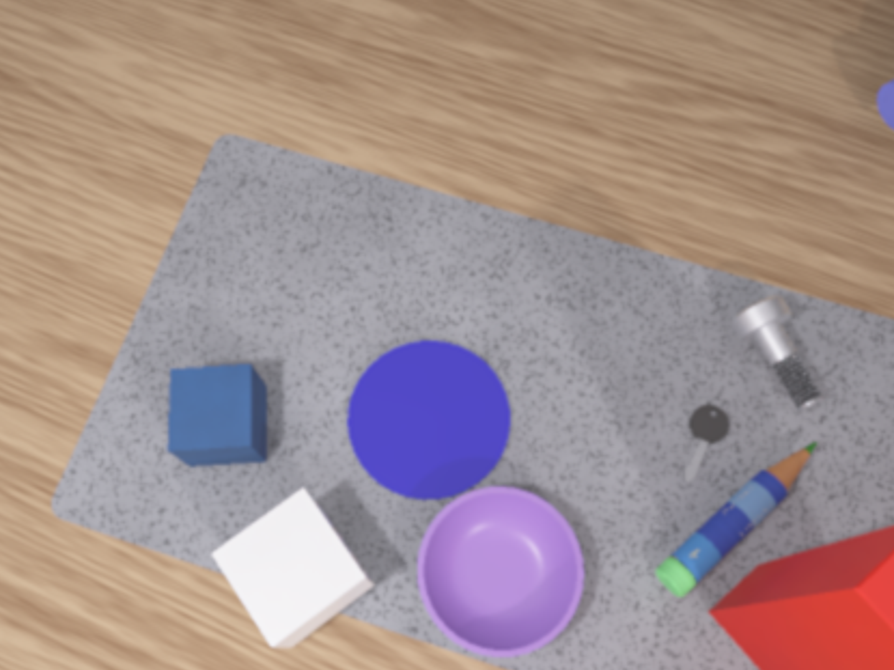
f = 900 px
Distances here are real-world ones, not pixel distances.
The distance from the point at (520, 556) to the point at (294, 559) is 0.118 m.
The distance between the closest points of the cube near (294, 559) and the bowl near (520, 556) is 0.023 m.
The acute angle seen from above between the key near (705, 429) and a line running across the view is 55°.
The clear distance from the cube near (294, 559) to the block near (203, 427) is 0.036 m.
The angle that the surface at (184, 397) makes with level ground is 0°.
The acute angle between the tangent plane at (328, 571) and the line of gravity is 90°.
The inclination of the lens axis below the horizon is 71°.
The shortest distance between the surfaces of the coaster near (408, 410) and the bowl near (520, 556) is 0.013 m.
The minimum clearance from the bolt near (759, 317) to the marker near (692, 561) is 0.017 m.
